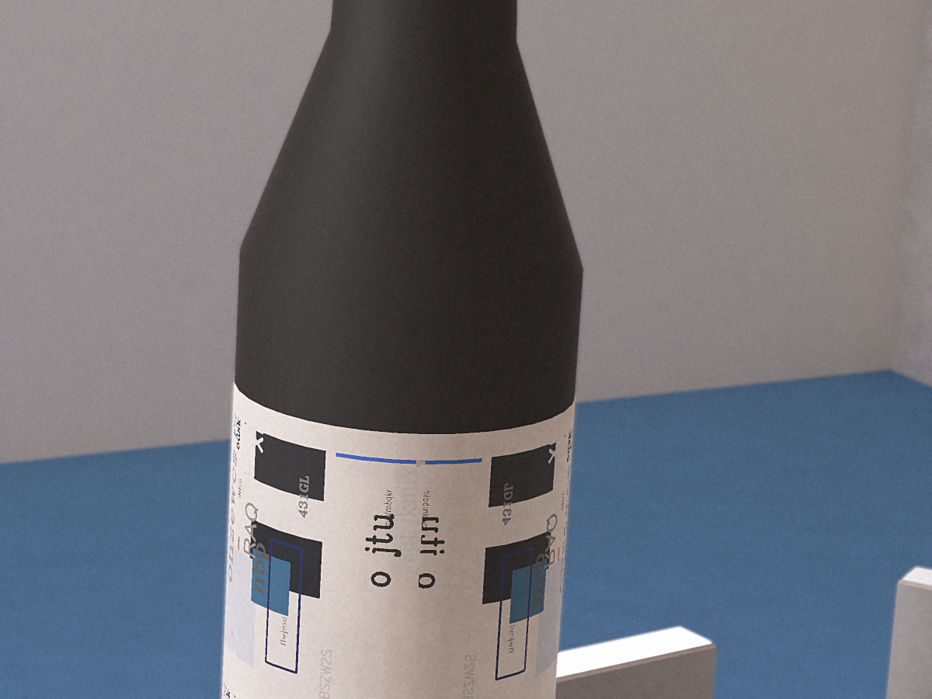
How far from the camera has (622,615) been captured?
380.7 centimetres

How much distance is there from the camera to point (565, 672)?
2.407 ft

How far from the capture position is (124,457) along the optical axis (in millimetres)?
4328

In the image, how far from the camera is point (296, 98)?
4356 mm

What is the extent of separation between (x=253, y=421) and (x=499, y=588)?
0.167 ft

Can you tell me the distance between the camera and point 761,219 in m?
4.822

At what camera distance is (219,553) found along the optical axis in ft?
12.957

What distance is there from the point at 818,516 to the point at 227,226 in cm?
92.2

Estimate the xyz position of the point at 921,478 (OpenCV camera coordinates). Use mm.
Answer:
(656, 186, 4443)

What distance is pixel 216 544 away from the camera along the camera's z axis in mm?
3984

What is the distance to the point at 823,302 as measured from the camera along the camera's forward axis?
4926 mm

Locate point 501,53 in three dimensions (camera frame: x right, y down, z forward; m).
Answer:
(0.006, -0.050, 0.518)

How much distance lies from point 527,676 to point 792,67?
429.8 cm

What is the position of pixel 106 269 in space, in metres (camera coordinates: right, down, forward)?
(-0.499, -0.111, 4.274)

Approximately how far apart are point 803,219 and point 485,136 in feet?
14.388

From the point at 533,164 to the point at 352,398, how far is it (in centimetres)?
5.0

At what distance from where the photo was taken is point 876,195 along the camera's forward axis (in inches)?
193.91

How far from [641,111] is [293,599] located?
4.161 m
